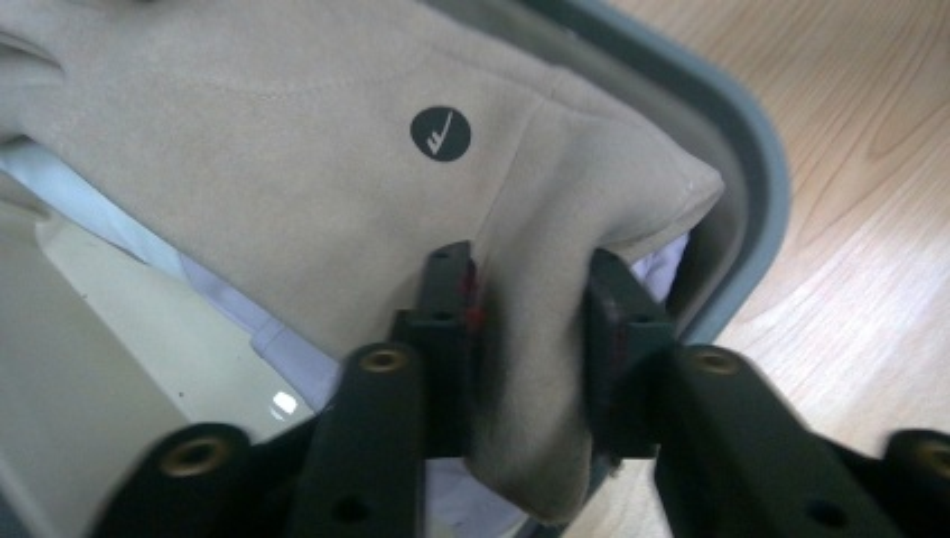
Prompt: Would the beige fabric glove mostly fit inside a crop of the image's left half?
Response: yes

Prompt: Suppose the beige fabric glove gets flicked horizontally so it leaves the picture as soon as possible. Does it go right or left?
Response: left

